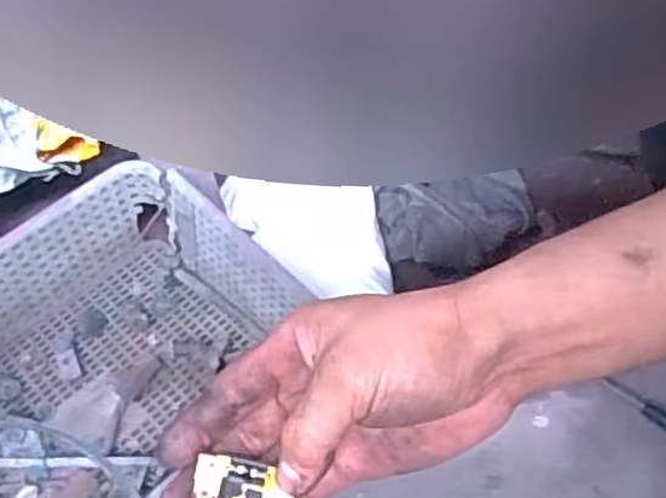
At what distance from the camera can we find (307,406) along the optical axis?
0.998ft

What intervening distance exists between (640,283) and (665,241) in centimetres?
2.0

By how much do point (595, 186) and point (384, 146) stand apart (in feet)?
0.699

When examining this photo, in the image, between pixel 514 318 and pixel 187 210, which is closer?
pixel 514 318

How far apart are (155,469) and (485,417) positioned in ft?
1.090

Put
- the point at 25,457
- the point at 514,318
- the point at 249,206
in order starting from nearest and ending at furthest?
1. the point at 514,318
2. the point at 25,457
3. the point at 249,206

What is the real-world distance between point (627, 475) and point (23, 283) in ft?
1.654

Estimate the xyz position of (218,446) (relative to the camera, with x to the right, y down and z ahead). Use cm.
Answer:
(-5.1, 8.7, 33.4)

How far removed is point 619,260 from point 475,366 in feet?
0.235

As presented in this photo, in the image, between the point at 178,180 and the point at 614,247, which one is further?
the point at 178,180

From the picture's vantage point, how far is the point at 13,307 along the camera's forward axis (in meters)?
0.646

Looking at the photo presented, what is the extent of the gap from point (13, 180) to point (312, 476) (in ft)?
1.571

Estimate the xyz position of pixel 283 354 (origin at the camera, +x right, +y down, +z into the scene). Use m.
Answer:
(-0.022, 0.046, 0.331)

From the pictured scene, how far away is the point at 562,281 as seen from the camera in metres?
0.308

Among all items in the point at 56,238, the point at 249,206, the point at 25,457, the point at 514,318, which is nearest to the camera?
the point at 514,318

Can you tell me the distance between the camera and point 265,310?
2.063 ft

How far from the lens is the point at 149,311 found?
67.6 cm

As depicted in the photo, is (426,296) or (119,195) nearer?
(426,296)

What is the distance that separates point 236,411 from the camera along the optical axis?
33.1 cm

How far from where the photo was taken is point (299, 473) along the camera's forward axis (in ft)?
1.026

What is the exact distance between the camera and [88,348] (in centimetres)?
65.3

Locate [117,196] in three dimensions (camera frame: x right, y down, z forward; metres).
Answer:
(-0.191, -0.047, 0.667)

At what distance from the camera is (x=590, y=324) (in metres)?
0.307
